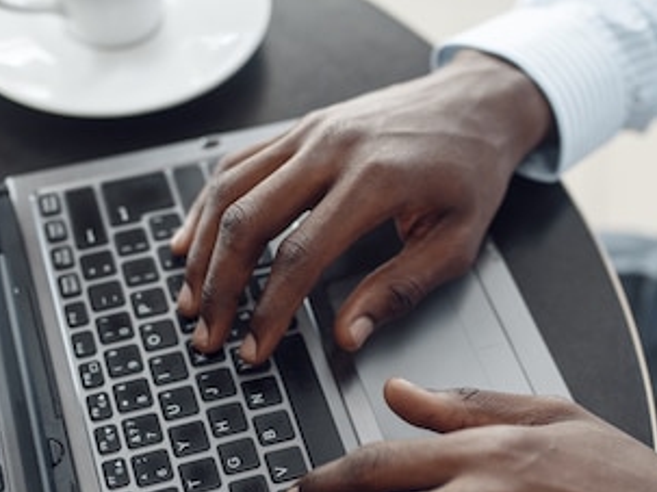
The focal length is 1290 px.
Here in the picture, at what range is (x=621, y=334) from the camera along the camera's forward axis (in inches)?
30.6

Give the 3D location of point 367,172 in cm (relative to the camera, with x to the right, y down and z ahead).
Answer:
(2, -4, 76)

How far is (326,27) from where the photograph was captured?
945 millimetres

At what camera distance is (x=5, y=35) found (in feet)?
2.95

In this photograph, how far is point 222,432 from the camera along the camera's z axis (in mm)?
704

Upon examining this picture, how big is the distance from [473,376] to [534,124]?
19cm

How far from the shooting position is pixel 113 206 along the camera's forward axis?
2.66ft

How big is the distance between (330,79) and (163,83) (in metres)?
0.12

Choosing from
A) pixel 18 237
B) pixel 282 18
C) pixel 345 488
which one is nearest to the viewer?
pixel 345 488

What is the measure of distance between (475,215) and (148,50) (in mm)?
271

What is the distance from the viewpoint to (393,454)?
64 cm

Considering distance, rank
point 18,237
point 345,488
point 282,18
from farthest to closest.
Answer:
point 282,18, point 18,237, point 345,488

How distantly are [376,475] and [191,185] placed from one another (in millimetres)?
265

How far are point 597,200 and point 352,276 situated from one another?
943mm

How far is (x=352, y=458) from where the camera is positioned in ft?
2.11

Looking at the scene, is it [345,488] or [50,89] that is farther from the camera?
[50,89]

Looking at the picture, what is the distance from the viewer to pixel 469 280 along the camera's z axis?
78 centimetres

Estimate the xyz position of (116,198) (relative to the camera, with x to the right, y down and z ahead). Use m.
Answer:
(-0.13, -0.03, 0.81)

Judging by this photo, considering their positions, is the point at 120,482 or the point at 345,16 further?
the point at 345,16

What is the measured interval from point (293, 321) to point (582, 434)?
19cm

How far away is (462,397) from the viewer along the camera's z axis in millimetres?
683

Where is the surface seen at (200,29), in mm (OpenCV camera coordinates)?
(-90, -152, 913)

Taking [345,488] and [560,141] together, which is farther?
[560,141]
